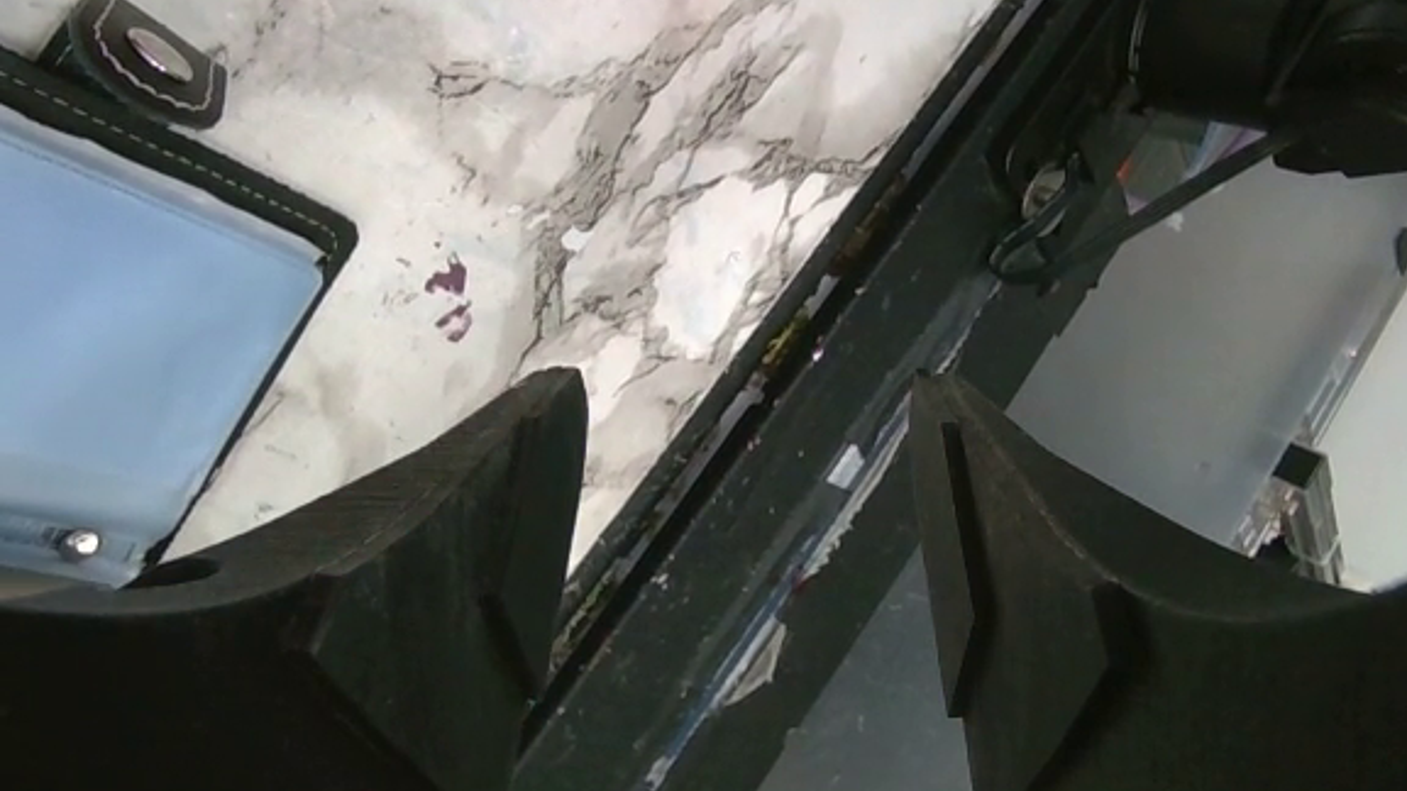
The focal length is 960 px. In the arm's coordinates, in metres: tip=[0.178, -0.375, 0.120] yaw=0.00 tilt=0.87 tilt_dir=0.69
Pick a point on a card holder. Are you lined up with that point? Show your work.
Card holder: at (164, 272)
Spot straight below the gripper: (454, 234)
Gap right in the image ≈ -0.059 m
Gap up in the image ≈ 0.008 m (measured parallel to the ground, though from here the point appears below the landing spot)
Image right, in the arm's axes = (cos(yaw), sin(yaw)) = (cos(0.00), sin(0.00)) = (1.000, 0.000)
Image up, in the arm's axes = (-sin(yaw), cos(yaw)) = (0.000, 1.000)
Move = gap right × image right + gap up × image up = -0.059 × (1.000, 0.000) + 0.008 × (0.000, 1.000) = (-0.059, 0.008) m
New position = tip + move = (0.178, -0.375) + (-0.059, 0.008) = (0.119, -0.367) m
Length of the move = √((-0.059)² + 0.008²) = 0.060 m
Lined up (within 0.02 m)? 0.060 ≥ 0.02, so no
